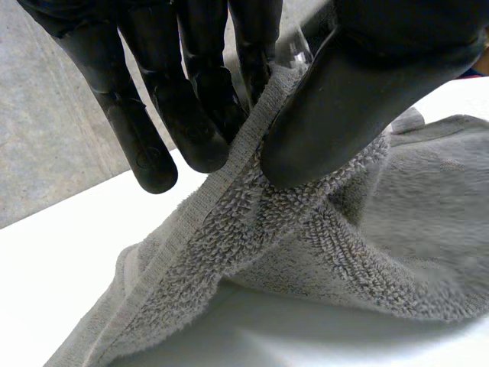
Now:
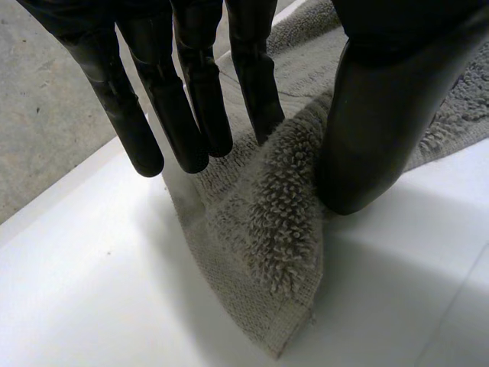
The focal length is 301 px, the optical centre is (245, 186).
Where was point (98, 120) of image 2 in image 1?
[31, 194]
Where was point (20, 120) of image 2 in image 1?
out of view
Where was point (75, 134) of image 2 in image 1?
[5, 203]
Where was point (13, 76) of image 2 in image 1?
out of view
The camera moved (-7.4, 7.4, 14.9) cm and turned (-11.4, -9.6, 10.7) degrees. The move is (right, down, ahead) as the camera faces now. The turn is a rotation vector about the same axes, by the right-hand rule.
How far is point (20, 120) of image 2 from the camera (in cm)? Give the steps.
In image 1: out of view, so can't triangulate
Estimated depth ≈ 44.8 cm
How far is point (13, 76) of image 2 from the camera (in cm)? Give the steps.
In image 1: out of view, so can't triangulate
Estimated depth ≈ 43.4 cm
